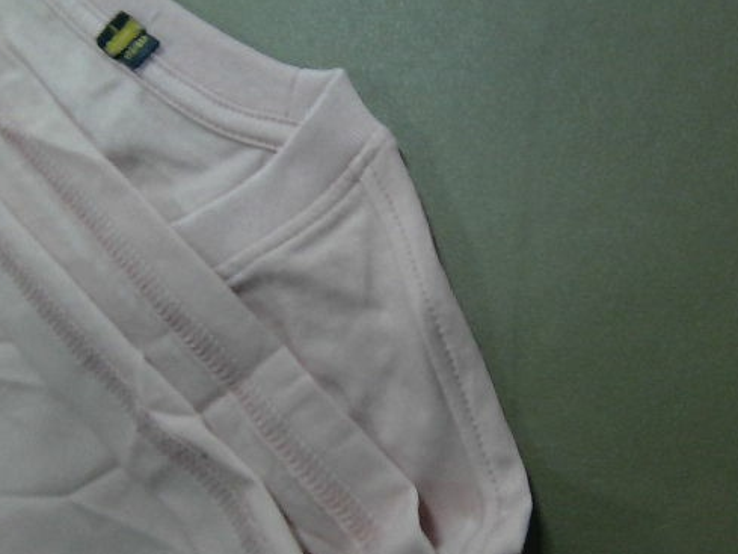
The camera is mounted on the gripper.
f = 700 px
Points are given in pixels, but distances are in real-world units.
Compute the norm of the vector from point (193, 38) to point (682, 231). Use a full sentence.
The segment joining point (193, 38) and point (682, 231) has a length of 140 mm.
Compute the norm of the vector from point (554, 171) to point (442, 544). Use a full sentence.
The segment joining point (554, 171) and point (442, 544) has a length of 94 mm.
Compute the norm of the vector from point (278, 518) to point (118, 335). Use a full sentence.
The segment joining point (278, 518) and point (118, 335) has a length of 65 mm.
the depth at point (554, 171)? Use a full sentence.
The camera depth at point (554, 171) is 171 mm.
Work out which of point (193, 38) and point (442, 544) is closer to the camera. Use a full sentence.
Of point (193, 38) and point (442, 544), the camera is closer to point (442, 544).
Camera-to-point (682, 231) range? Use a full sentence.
Looking through the camera, point (682, 231) is about 162 mm away.
